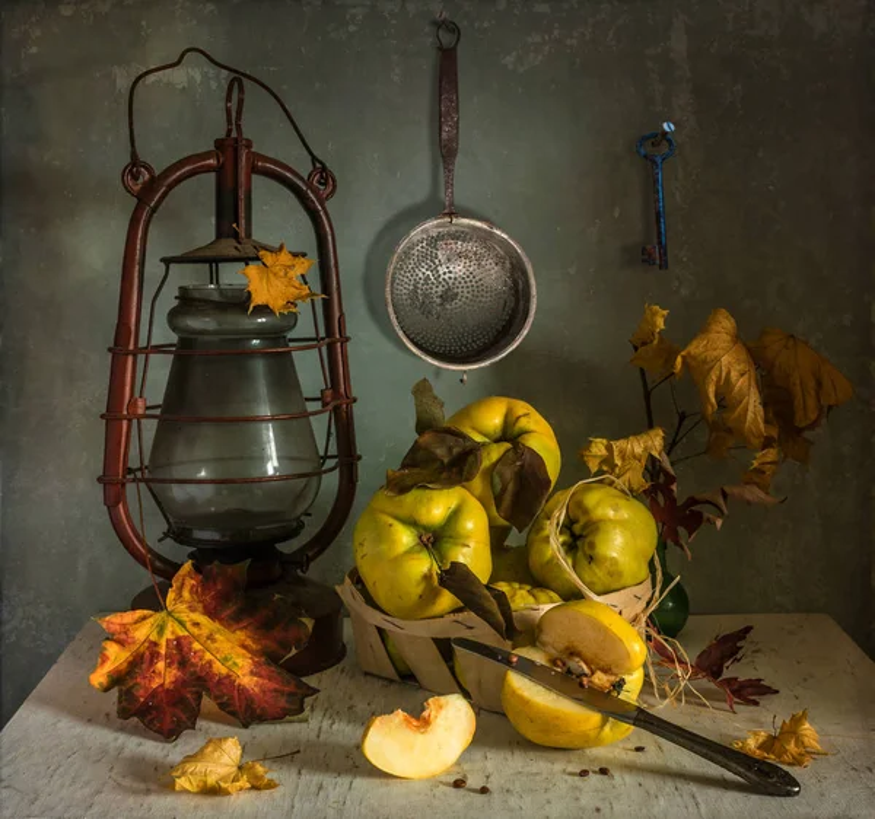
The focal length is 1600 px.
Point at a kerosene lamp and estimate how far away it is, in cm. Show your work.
Position in the image: (231, 389)
Edges: (196, 48), (288, 669)
Apparent size = √((288 − 196)² + (669 − 48)²) = 628 px
Physical size ≈ 38.5 cm
Distance from the camera = focal length × physical size ÷ apparent size = 1600 × 38.5 ÷ 628 = 98.1 cm
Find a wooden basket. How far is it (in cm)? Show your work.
Position in the image: (445, 628)
Edges: (358, 649), (643, 608)
Apparent size = √((643 − 358)² + (649 − 608)²) = 288 px
Physical size ≈ 16.8 cm
Distance from the camera = focal length × physical size ÷ apparent size = 1600 × 16.8 ÷ 288 = 93.3 cm
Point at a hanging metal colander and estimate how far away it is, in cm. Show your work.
Position in the image: (460, 265)
Edges: (442, 21), (465, 367)
Apparent size = √((465 − 442)² + (367 − 21)²) = 347 px
Physical size ≈ 23.9 cm
Distance from the camera = focal length × physical size ÷ apparent size = 1600 × 23.9 ÷ 347 = 110.2 cm
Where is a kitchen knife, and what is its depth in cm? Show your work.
Position in the image: (642, 719)
Edges: (455, 637), (799, 789)
Apparent size = √((799 − 455)² + (789 − 637)²) = 376 px
Physical size ≈ 19.8 cm
Distance from the camera = focal length × physical size ÷ apparent size = 1600 × 19.8 ÷ 376 = 84.3 cm
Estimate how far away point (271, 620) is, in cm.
94.9
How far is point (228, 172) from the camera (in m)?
0.99
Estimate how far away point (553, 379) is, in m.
1.13
